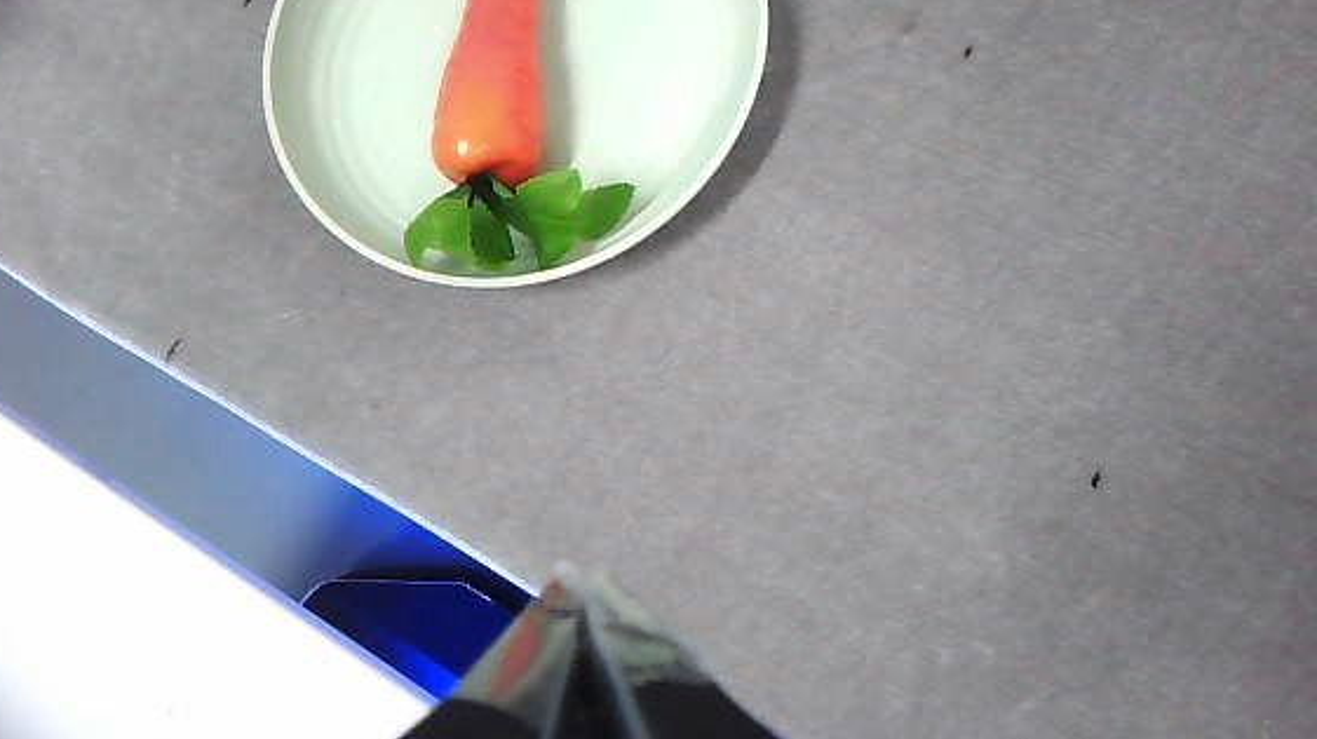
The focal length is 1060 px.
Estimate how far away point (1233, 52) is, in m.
0.376
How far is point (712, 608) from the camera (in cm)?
36.3
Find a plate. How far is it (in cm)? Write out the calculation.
Location: (651, 1)
Edge pixels: (264, 62), (764, 62)
Span in the image = 764 − 264 = 500 px
True span ≈ 19.9 cm
Distance = focal length × true span ÷ span in the image = 1060 × 19.9 ÷ 500 = 42.2 cm
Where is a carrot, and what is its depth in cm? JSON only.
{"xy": [489, 109], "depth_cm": 38.4}
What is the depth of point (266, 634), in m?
0.386
